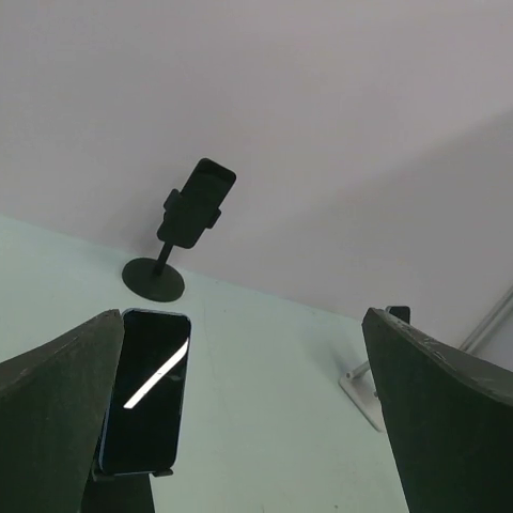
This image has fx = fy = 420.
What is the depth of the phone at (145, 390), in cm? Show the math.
Real size ≈ 14.6 cm
Opposite edges: (135, 472), (155, 311)
Apparent size = √((155 − 135)² + (472 − 311)²) = 162 px
Distance = focal length × real size ÷ apparent size = 420 × 14.6 ÷ 162 = 37.9 cm
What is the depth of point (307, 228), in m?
0.82
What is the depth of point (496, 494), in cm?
7.2
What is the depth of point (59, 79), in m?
0.62
